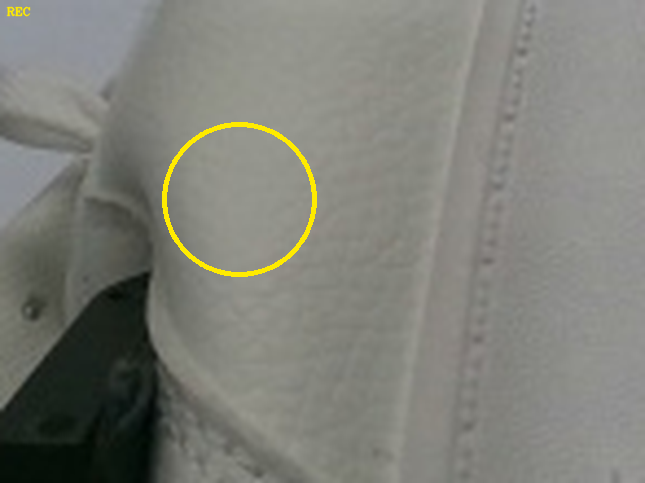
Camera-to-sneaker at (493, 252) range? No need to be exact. 82 millimetres.
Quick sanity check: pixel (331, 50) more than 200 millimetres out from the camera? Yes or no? No.
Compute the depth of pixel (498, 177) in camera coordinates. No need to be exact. 85 millimetres.
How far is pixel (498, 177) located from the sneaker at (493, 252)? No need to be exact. 7 millimetres.
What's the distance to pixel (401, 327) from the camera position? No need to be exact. 81 millimetres.
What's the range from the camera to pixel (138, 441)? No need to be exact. 79 millimetres.
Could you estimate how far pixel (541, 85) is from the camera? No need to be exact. 88 millimetres.
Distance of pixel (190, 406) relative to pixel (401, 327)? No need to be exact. 19 millimetres.
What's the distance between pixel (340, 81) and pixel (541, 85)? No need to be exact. 19 millimetres.
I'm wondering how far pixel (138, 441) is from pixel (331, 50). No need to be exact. 40 millimetres.
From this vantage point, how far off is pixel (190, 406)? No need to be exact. 81 millimetres.
